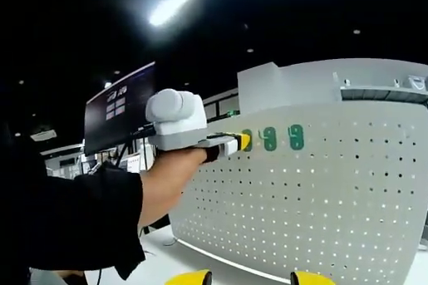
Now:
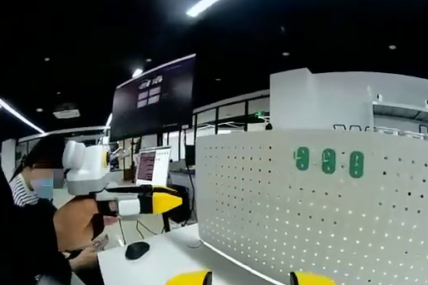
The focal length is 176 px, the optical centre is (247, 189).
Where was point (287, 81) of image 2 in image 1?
[253, 76]
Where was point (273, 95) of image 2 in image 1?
[241, 93]
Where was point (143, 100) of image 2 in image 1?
[111, 111]
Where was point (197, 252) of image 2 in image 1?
[173, 249]
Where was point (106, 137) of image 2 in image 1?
[84, 154]
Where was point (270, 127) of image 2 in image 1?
hidden
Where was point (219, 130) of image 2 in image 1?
hidden
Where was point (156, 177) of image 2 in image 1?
hidden
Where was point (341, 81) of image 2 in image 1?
[308, 71]
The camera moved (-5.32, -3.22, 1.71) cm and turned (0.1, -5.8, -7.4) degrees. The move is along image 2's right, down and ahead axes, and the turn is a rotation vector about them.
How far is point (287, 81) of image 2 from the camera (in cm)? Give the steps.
Match in image 1: (253, 76)
Lens distortion: too large to triangulate
Depth ≈ 261.4 cm
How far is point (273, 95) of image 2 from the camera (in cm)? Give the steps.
Match in image 1: (241, 93)
Lens distortion: too large to triangulate
Depth ≈ 281.2 cm
